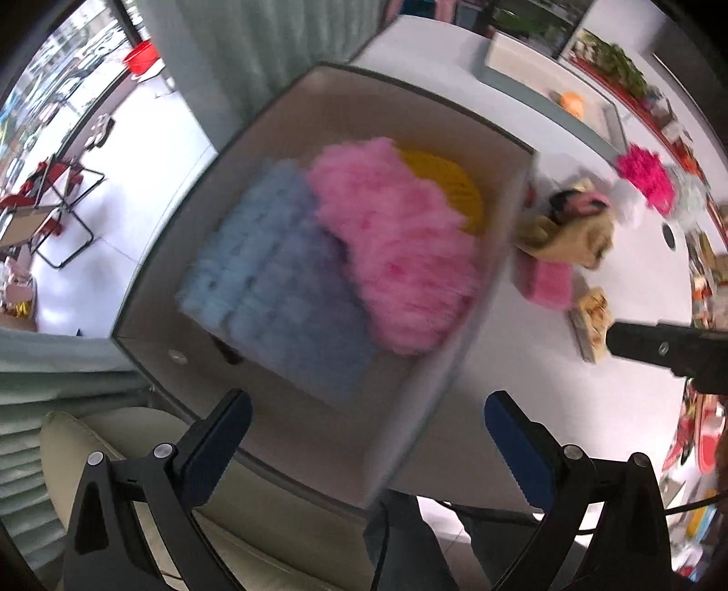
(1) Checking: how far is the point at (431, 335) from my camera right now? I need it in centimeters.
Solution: 16.8 cm.
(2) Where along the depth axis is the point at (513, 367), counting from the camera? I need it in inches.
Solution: 9.4 in.
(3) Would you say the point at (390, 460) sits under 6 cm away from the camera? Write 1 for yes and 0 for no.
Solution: 0
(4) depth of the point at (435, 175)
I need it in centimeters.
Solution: 21.0 cm.
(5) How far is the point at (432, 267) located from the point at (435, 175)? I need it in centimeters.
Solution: 11.1 cm.
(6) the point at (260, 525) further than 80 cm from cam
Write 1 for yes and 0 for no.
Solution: 0
